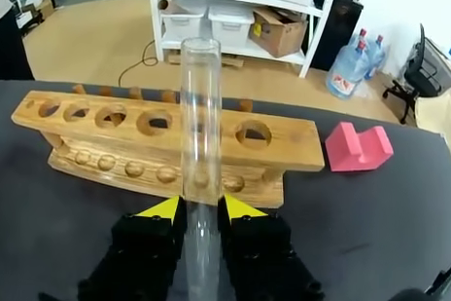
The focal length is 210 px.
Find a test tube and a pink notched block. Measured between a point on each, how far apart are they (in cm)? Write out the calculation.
Test tube: pixel (200, 131), depth ≈ 9.5 cm
Pink notched block: pixel (352, 151), depth ≈ 16.9 cm
Gap in the image plane ≈ 15.1 cm
Depth gap = 16.9 - 9.5 = 7.4 cm
Straight-line distance = √(gap in the image plane² + depth gap²) = √(15.1² + 7.4²) = 16.8 cm
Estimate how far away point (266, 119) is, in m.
0.124
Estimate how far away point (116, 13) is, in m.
2.204
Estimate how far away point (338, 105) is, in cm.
133.3
